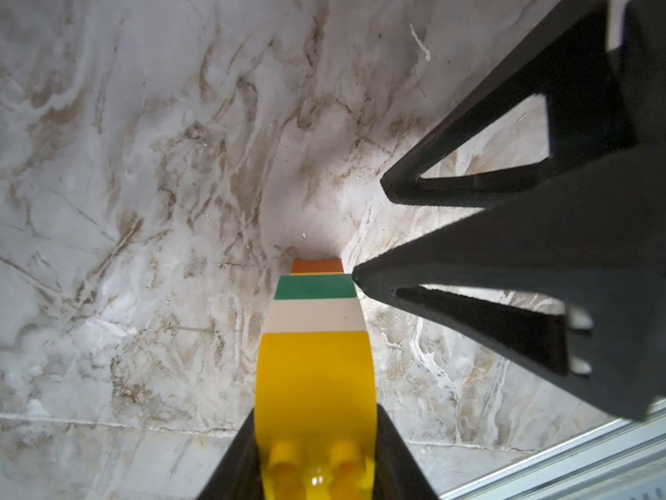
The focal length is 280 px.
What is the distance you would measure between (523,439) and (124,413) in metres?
0.335

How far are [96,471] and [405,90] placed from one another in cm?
37.4

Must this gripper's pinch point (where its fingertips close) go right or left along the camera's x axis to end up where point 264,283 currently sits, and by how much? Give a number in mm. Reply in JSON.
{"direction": "left", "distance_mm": 42}

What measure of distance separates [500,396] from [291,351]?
22.1cm

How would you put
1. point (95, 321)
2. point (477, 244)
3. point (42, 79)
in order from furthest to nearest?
point (95, 321) > point (42, 79) > point (477, 244)

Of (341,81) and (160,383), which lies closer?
(341,81)

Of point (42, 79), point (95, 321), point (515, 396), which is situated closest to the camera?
point (42, 79)

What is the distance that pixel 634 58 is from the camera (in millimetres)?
67

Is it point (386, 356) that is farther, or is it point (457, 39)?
point (386, 356)

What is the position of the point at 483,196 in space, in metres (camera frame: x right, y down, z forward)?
(0.063, -0.020, 0.121)

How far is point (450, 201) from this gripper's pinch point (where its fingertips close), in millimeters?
98

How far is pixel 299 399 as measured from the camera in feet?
0.241

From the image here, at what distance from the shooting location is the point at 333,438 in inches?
2.89

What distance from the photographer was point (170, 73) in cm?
14.4

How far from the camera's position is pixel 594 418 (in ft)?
0.785

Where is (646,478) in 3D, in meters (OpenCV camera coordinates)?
(0.287, 0.196, 0.264)

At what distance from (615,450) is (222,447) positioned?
1.128 feet

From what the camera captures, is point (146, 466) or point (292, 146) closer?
point (292, 146)

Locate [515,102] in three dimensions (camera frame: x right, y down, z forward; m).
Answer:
(0.057, -0.043, 0.093)

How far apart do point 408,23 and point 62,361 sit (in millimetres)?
305

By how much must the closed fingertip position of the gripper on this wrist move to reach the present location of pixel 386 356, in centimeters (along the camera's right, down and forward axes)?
(4.3, 2.1, 11.5)

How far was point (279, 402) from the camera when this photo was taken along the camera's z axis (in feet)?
0.240

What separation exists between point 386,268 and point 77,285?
20.8 centimetres

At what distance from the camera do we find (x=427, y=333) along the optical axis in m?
0.203

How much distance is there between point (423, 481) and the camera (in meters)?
0.062

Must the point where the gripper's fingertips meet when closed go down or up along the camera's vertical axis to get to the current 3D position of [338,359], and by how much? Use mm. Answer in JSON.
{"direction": "up", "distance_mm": 25}

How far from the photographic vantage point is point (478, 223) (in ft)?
0.212
